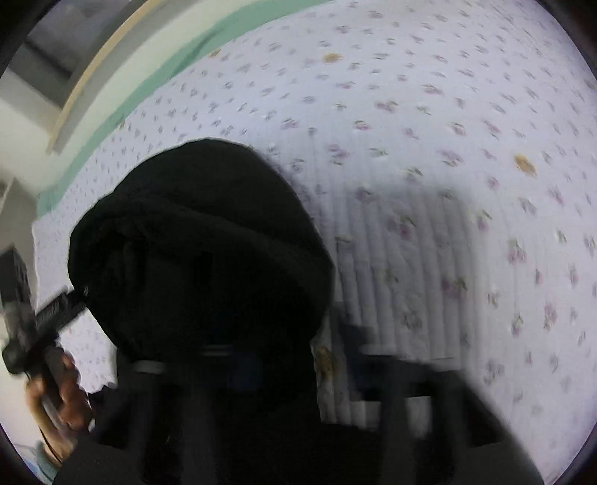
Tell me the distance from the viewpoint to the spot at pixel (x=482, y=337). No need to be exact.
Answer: 11 cm.
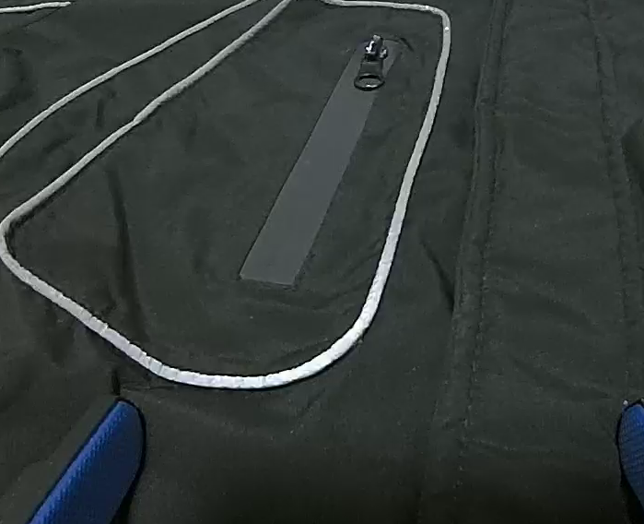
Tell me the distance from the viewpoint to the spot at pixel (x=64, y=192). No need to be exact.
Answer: 15 cm.
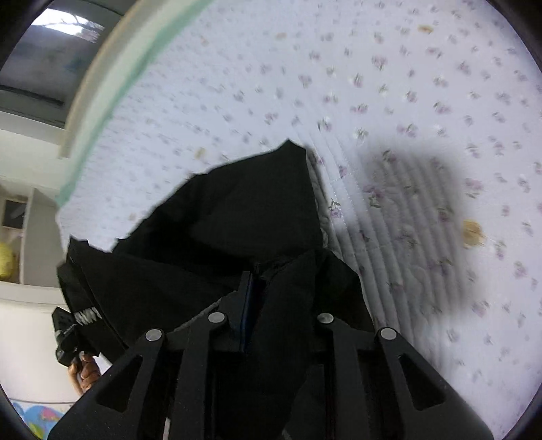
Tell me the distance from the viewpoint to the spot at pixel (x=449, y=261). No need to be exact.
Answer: 11 cm.
